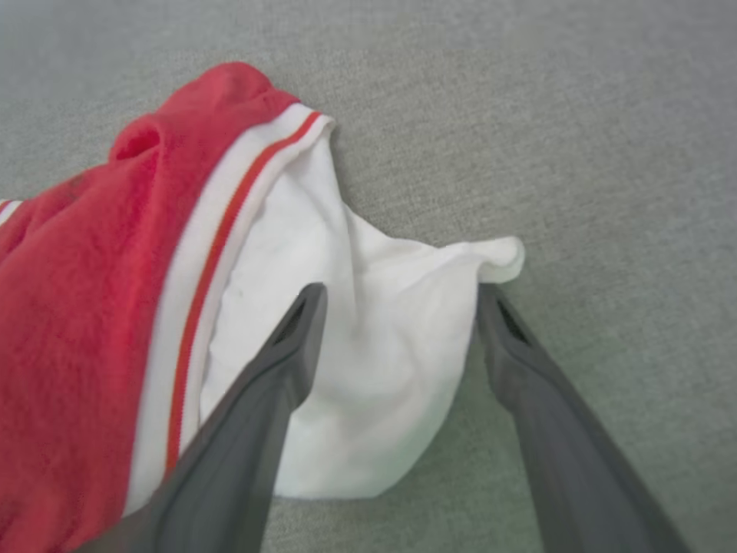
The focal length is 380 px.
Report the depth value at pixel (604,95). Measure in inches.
Approximately 5.3 inches.
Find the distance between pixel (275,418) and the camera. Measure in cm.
Depth: 7.3 centimetres.
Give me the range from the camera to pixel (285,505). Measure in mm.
I'd estimate 121 millimetres.
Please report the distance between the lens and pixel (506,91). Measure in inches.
Estimated at 5.7 inches.
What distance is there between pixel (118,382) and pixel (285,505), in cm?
Close to 6.3 centimetres.
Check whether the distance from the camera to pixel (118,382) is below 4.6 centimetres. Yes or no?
no
